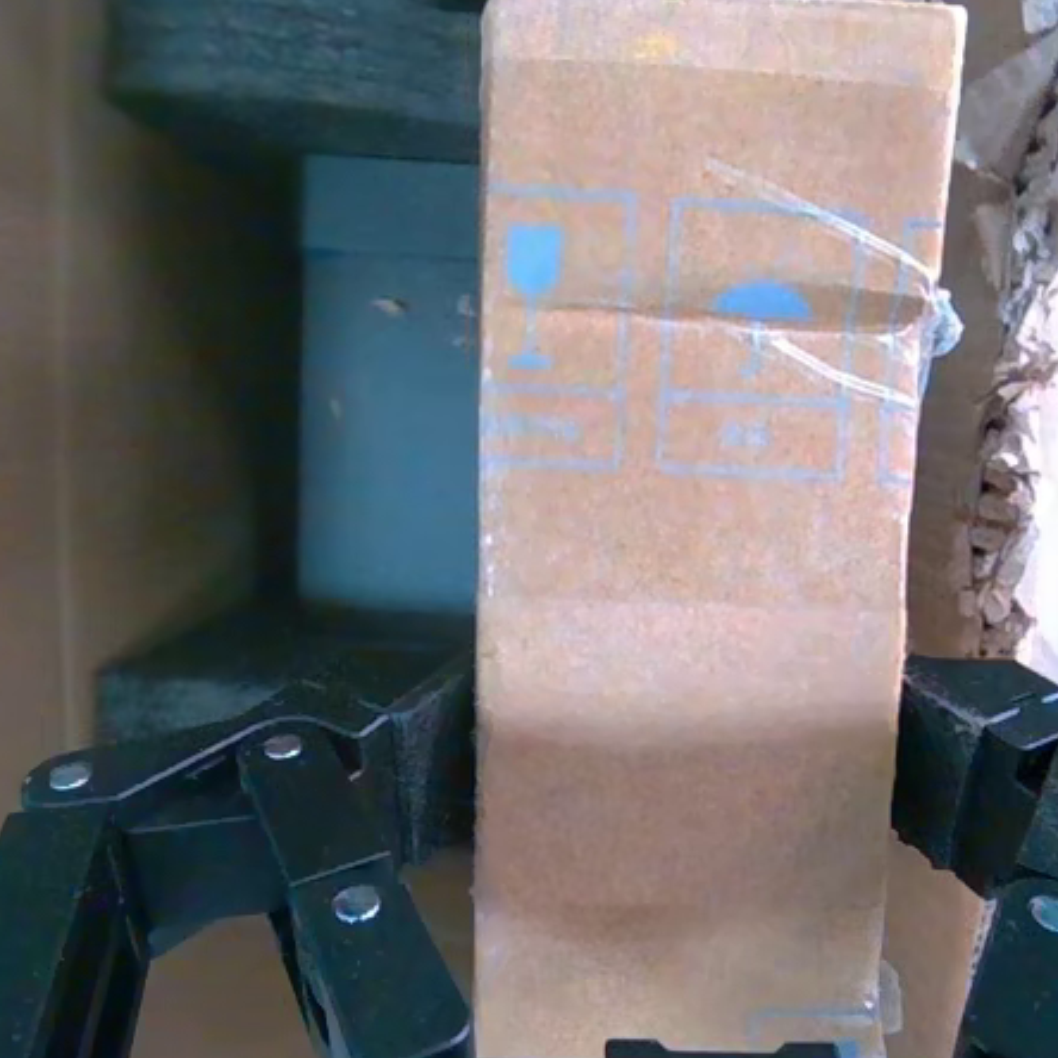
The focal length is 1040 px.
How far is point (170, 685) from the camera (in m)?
0.393
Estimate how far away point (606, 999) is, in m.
0.130
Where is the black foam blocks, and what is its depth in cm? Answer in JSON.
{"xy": [284, 70], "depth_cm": 35.8}
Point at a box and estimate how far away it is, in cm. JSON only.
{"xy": [699, 584], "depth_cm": 12.3}
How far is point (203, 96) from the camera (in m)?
0.365
